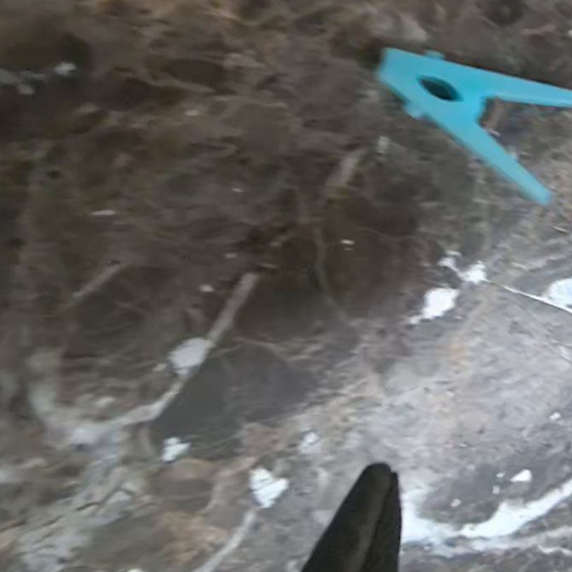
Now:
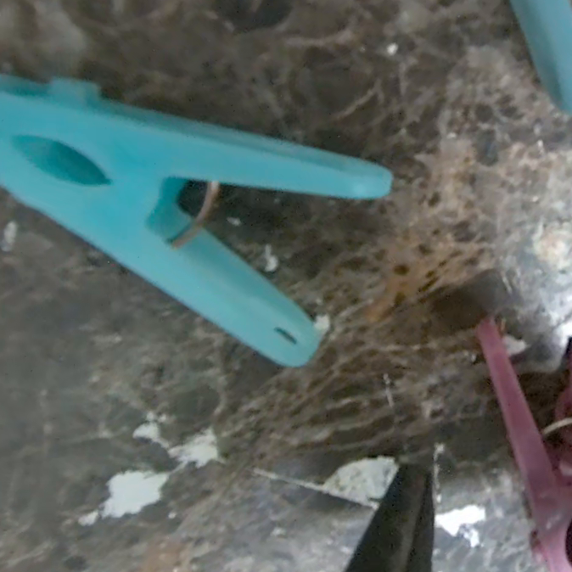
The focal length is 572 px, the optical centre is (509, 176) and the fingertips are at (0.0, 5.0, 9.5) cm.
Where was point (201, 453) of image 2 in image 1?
[476, 276]
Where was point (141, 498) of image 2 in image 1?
[442, 306]
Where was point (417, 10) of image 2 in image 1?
out of view
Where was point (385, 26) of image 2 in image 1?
[569, 21]
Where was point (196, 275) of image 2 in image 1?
[499, 150]
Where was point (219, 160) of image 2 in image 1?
[512, 87]
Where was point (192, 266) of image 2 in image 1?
[497, 145]
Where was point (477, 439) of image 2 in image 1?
out of view
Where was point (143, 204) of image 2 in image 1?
[475, 111]
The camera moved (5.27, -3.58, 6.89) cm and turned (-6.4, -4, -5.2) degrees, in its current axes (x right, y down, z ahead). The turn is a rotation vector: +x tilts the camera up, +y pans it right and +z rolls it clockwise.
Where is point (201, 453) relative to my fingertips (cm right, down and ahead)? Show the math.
Same point in image 1: (476, 276)
Lens distortion: small
With the camera's turn undone = (476, 276) rotated by (6.4, 4, 5.2) degrees = (510, 210)
Parallax in x = 510 - 201 = 309 px
Pixels from centre = 510 - 509 = 1 px
Depth = (focal length * move right - pixels from centre * move ahead) / parallax = (572 * 5.27 - 1 * 6.89) / 309 = (3014.44 - 6.89) / 309 = 3007.55 / 309 = 9.7 cm
Right of the camera ~ -5.2 cm
Down from the camera ~ 4.4 cm
From the fingertips = (right, down, depth) - fingertips = (-5.2, 4.4, 9.7) - (0.0, 5.0, 9.5) = (-5.2, -0.6, 0.2) cm
Between the fingers? no
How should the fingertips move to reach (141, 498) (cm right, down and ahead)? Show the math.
Same point in image 1: (442, 306)
Lens distortion: small
With the camera's turn undone = (442, 306) rotated by (6.4, 4, 5.2) degrees = (475, 235)
Parallax in x = 475 - 141 = 334 px
Pixels from centre = 475 - 509 = -34 px
Depth = (focal length * move right - pixels from centre * move ahead) / parallax = (572 * 5.27 - (-34) * 6.89) / 334 = (3014.44 - (-234.26)) / 334 = 3248.7 / 334 = 9.7 cm
Right of the camera ~ -6.3 cm
Down from the camera ~ 5.1 cm
From the fingertips = (right, down, depth) - fingertips = (-6.3, 5.1, 9.7) - (0.0, 5.0, 9.5) = (-6.3, 0.1, 0.2) cm
Between the fingers? no
